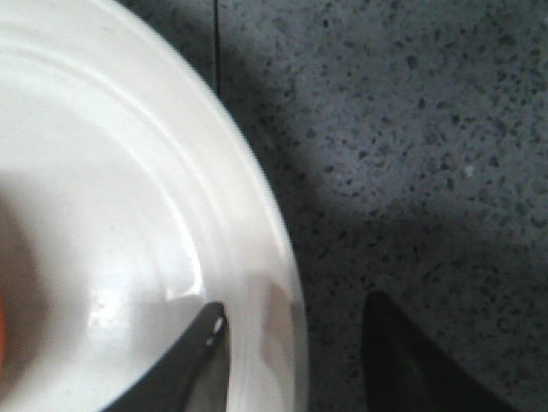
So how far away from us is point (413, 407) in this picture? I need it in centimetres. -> Approximately 7.8 centimetres.
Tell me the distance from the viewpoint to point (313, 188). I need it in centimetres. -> 14.5 centimetres, roughly.
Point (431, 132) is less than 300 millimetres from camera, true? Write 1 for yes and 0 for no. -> 1
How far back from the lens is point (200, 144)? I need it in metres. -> 0.132 metres from the camera.
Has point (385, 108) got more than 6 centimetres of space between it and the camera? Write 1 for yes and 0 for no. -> 1
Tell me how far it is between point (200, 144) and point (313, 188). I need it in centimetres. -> Looks like 3.4 centimetres.
